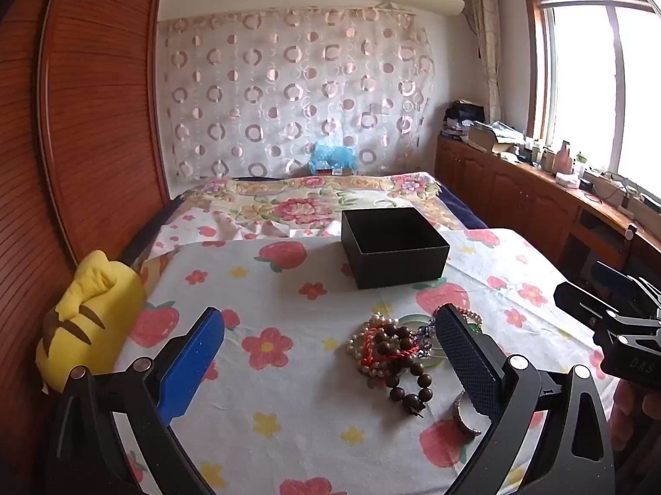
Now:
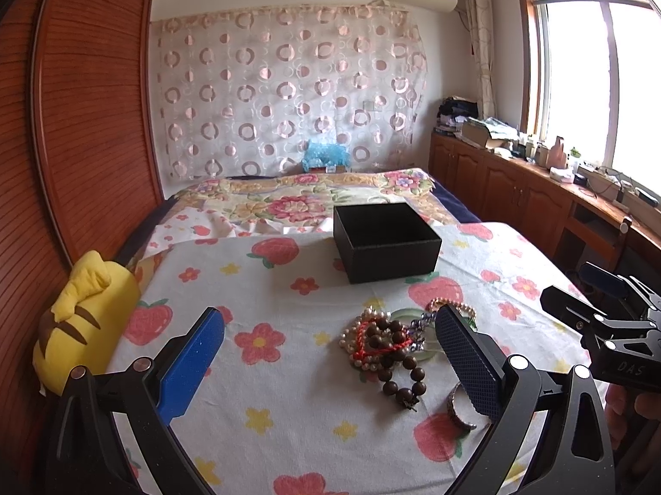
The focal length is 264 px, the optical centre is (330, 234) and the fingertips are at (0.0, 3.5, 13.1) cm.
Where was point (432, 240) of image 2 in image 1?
[440, 247]
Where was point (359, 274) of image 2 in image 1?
[367, 279]
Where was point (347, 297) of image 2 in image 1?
[355, 303]
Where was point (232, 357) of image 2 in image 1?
[240, 361]
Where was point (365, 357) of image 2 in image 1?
[373, 364]
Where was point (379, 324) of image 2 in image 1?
[387, 330]
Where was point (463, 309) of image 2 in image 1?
[470, 316]
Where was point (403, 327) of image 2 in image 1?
[411, 333]
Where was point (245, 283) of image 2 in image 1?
[252, 286]
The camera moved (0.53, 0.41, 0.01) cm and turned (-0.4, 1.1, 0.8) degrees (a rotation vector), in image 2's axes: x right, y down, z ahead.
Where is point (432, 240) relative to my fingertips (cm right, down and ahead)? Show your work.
Same point in image 1: (440, 247)
Lens distortion: small
With the camera's turn undone = (440, 247) rotated by (0.4, -1.1, -0.8) degrees = (434, 244)
Parallax in y = 244 − 240 = 4 px, too small to triangulate
Depth ≈ 33.1 cm
Right of the camera ≈ 13.5 cm
Down from the camera ≈ 0.9 cm
Offset = (right, down, depth) − fingertips = (13.5, 0.9, 33.1) − (0.0, 3.5, 13.1) = (13.5, -2.6, 20.0) cm
Between the fingers? no
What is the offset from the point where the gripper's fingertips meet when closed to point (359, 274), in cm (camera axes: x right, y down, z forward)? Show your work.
Same point in image 1: (367, 279)
Lens distortion: small
With the camera's turn undone = (367, 279) rotated by (0.4, -1.1, -0.8) degrees = (362, 277)
Parallax in x = 362 − 359 = 3 px, too small to triangulate
Depth ≈ 33.6 cm
Right of the camera = (x − centre x) × depth / focal length = (359 − 330) × 33.6 / 264 = 3.7 cm
Down from the camera = (y − centre y) × depth / focal length = (274 − 234) × 33.6 / 264 = 5.1 cm
Offset = (right, down, depth) − fingertips = (3.7, 5.1, 33.6) − (0.0, 3.5, 13.1) = (3.7, 1.6, 20.5) cm
Between the fingers? no
